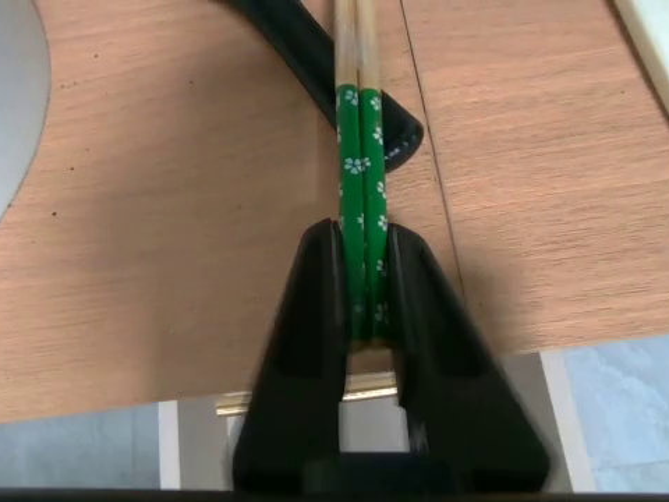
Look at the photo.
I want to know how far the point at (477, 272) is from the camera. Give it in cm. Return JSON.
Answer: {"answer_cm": 15.3}
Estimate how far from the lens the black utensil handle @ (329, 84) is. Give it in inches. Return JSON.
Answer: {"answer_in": 6.6}
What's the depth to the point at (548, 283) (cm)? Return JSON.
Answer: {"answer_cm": 15.1}
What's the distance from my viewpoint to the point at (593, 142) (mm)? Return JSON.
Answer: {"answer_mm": 162}
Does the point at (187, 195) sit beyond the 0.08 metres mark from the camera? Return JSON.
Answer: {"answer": true}
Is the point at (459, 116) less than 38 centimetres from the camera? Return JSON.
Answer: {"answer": true}
